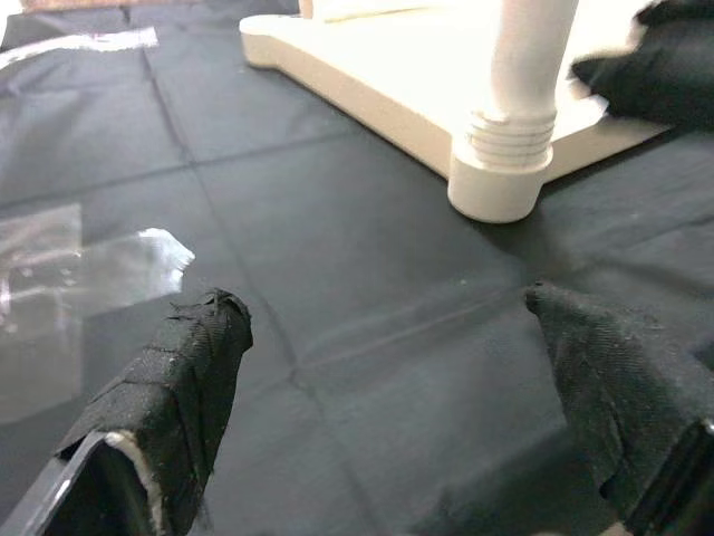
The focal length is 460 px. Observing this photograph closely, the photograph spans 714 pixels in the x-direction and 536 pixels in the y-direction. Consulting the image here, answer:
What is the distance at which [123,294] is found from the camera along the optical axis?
0.764 feet

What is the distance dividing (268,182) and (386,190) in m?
0.081

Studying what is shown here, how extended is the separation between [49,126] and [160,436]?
1.355ft

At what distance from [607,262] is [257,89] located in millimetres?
340

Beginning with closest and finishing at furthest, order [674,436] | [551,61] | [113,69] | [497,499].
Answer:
[674,436], [497,499], [551,61], [113,69]

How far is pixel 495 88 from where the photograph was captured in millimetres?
229

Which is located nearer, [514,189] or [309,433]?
[309,433]

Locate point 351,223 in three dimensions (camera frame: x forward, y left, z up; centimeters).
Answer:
(27.4, 0.4, 2.6)

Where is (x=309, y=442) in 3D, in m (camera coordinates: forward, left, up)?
(0.172, 0.019, -0.067)

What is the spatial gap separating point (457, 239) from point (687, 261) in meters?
0.124

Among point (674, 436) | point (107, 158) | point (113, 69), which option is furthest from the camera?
point (113, 69)

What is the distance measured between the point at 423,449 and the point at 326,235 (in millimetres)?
137

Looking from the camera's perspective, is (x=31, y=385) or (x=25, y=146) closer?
(x=31, y=385)

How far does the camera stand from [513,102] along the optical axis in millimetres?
227

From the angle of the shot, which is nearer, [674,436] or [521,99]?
[674,436]

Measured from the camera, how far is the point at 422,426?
6.96 inches

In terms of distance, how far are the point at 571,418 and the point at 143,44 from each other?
61.2 centimetres

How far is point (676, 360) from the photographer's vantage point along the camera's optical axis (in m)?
0.068

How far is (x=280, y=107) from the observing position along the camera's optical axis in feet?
1.309

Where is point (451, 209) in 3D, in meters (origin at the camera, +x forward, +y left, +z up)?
(0.283, -0.058, 0.036)

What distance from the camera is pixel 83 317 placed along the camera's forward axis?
0.222 m

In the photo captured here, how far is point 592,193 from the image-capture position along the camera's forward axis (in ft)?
0.965

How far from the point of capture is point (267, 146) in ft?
1.137
